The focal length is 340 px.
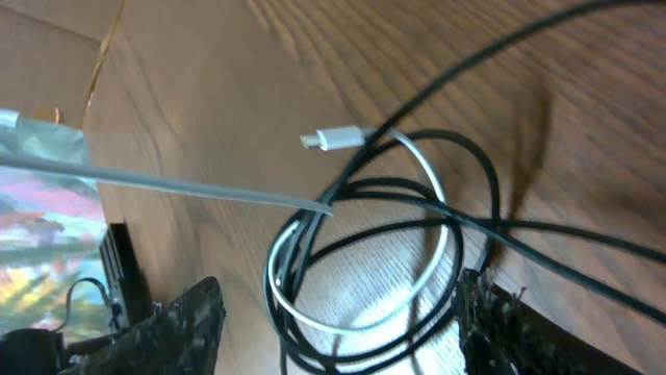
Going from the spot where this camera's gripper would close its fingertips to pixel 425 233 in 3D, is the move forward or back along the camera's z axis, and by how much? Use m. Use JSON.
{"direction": "forward", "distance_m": 0.122}

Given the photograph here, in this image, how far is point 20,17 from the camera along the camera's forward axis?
22.85 inches

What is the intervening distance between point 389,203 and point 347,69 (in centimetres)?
11.5

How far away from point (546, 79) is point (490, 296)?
15.6 cm

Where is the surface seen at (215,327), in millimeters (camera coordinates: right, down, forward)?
(-30, 37, 88)

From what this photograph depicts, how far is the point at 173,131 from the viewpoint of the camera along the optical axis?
456 mm

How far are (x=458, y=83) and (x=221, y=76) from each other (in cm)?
28.0

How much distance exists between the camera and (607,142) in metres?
0.16

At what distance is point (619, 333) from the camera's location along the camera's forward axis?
153 mm

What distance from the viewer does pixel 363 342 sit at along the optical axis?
0.24 m

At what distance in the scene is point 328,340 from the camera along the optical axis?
0.26 metres

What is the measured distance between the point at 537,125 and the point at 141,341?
199 millimetres

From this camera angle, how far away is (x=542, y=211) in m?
0.18

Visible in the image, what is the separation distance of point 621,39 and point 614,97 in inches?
1.12

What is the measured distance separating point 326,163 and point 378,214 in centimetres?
6.4

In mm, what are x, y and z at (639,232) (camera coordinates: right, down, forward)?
(141, 21, 152)

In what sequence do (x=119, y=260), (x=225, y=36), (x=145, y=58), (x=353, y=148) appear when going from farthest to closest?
(x=145, y=58), (x=119, y=260), (x=225, y=36), (x=353, y=148)

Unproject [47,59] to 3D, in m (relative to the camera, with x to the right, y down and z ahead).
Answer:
(-0.541, -0.241, 0.641)

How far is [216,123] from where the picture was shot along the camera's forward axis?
0.39m

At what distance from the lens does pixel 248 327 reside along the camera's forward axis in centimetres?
32.1

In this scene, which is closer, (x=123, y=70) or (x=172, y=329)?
(x=172, y=329)

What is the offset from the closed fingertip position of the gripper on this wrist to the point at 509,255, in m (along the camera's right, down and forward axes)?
(0.099, 0.004, 0.090)

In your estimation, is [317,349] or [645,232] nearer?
[645,232]

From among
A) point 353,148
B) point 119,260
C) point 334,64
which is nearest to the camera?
point 353,148

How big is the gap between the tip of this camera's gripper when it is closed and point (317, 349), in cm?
19.4

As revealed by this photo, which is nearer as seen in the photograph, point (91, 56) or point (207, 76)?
point (207, 76)

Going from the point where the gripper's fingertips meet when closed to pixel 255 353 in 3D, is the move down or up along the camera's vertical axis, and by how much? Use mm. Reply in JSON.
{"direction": "down", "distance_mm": 120}
